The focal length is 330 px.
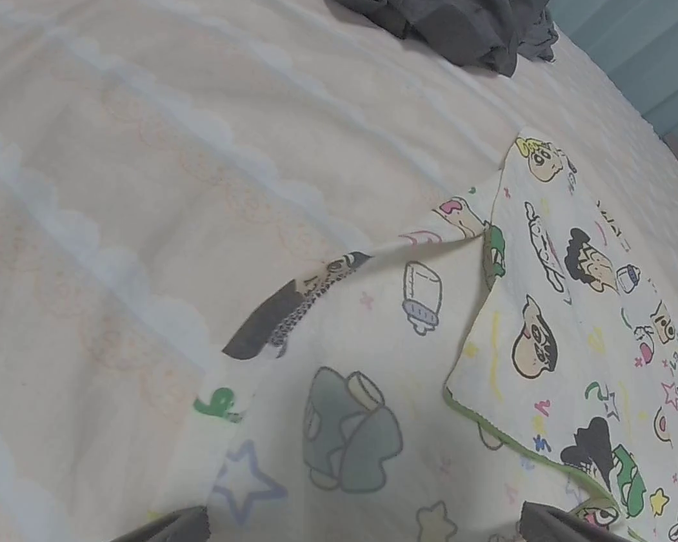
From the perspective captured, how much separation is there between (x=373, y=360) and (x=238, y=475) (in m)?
0.07

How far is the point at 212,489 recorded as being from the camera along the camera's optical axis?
8.5 centimetres

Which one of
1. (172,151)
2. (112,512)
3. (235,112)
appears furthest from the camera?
(235,112)

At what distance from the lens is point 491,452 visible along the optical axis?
0.403ft

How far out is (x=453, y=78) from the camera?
0.27 metres

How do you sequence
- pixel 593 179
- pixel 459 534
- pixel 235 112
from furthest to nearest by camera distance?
pixel 593 179 > pixel 235 112 > pixel 459 534

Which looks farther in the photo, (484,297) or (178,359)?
(484,297)

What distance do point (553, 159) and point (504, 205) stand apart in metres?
0.10

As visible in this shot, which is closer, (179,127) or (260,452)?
(260,452)

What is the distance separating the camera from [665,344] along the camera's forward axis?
227mm

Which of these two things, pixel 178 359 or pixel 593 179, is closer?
pixel 178 359

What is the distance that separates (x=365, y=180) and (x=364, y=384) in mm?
100

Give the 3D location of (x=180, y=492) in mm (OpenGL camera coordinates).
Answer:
(-50, -65, -82)

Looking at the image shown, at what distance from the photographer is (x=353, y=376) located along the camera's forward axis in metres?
0.12

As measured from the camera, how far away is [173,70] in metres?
0.17

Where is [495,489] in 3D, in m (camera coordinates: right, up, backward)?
(0.069, -0.093, -0.115)

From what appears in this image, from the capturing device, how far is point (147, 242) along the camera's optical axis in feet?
0.39

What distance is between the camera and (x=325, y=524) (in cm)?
9.1

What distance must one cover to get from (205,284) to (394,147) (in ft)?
0.42

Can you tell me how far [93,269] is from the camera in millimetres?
108

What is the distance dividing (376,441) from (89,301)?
11.5 cm

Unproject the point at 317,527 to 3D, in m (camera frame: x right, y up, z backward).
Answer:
(-0.009, -0.084, -0.089)

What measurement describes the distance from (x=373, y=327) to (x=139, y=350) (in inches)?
3.46
